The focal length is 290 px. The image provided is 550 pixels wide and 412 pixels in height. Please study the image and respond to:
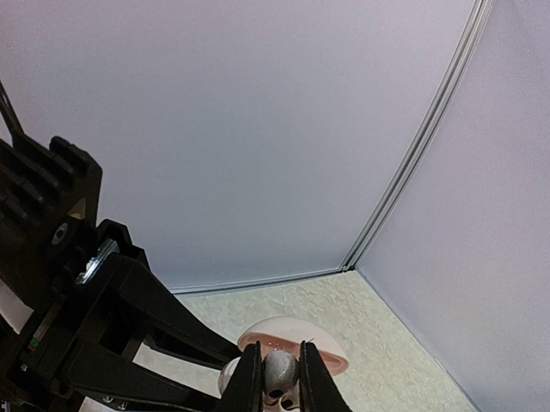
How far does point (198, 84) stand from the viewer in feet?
1.17

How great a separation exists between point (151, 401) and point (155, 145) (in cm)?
35.1

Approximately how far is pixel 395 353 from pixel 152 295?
0.61m

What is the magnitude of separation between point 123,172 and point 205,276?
0.28m

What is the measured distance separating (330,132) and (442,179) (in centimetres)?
31.4

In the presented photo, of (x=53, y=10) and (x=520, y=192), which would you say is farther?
(x=520, y=192)

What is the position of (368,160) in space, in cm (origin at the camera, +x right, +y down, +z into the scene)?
(19.9, -9.7, 61.1)

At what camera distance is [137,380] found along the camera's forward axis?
0.288ft

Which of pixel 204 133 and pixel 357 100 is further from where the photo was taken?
pixel 357 100

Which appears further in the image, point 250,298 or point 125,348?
point 250,298

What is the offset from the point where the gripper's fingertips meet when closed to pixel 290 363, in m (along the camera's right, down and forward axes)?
(0.003, -0.004, -0.012)

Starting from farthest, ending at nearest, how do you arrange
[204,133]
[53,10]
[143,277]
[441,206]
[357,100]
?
1. [441,206]
2. [357,100]
3. [204,133]
4. [53,10]
5. [143,277]

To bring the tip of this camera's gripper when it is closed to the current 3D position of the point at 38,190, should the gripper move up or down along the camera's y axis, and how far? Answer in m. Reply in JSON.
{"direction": "up", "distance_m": 0.055}

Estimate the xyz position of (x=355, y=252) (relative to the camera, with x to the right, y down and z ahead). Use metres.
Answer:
(0.222, 0.136, 0.798)

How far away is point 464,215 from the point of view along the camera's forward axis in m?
0.56

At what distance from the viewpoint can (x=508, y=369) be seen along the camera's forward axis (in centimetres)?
42.4

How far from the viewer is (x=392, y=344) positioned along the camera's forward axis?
567 mm

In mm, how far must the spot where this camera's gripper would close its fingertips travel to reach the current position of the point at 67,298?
90

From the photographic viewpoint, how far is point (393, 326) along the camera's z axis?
2.040 feet

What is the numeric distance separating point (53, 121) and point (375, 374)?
0.67 metres

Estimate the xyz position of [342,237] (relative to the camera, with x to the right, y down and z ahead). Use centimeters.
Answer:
(17.0, 8.4, 73.9)

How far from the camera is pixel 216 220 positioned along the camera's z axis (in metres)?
0.51

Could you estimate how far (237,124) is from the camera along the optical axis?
0.42 meters

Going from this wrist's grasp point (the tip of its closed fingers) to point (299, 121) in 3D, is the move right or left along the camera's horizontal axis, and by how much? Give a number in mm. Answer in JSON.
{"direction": "right", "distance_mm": 37}

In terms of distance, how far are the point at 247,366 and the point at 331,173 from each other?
1.729ft

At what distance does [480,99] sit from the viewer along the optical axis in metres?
0.52

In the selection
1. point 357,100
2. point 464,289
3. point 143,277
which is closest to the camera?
point 143,277
